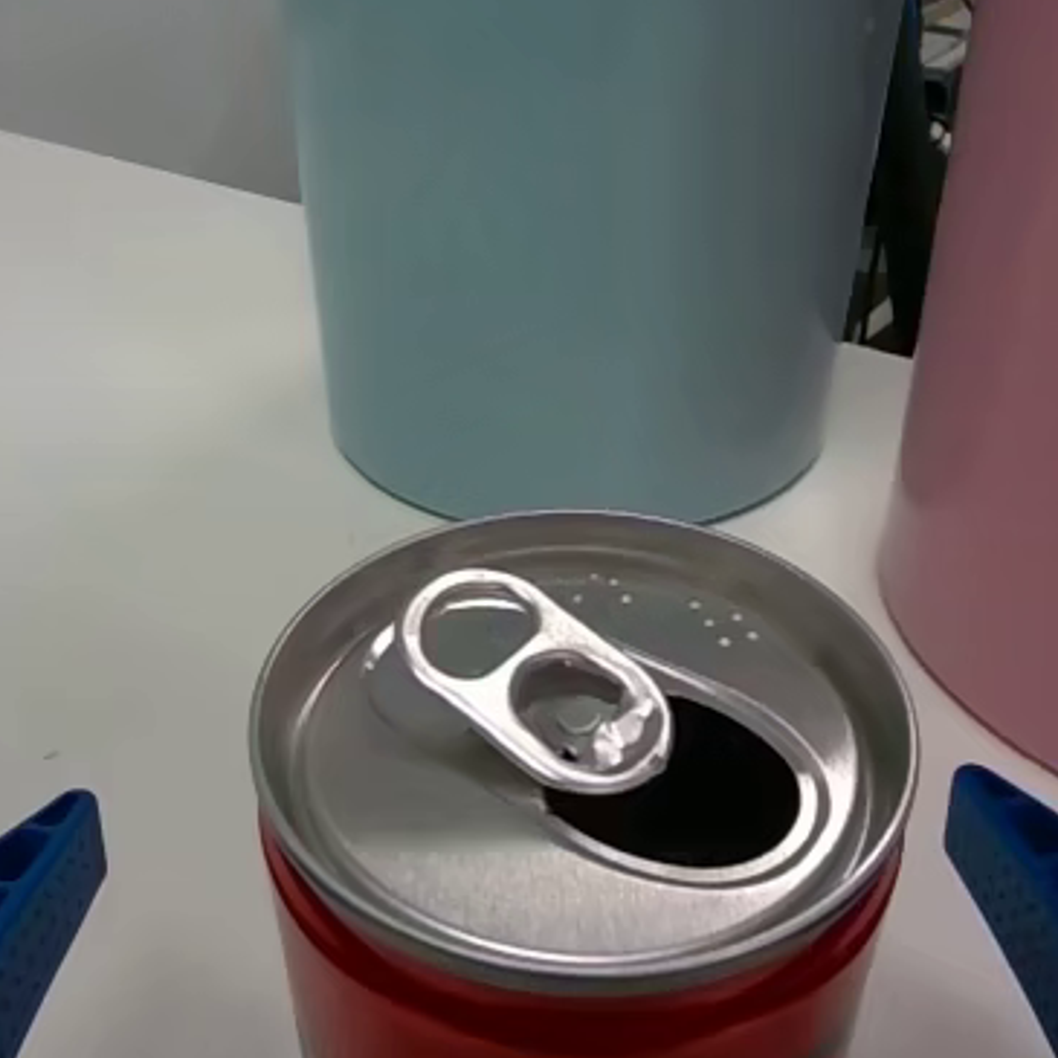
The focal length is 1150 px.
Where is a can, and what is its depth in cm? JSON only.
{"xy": [581, 917], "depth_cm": 7.5}
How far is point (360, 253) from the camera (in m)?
0.274
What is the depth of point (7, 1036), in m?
0.115
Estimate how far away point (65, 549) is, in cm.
28.5
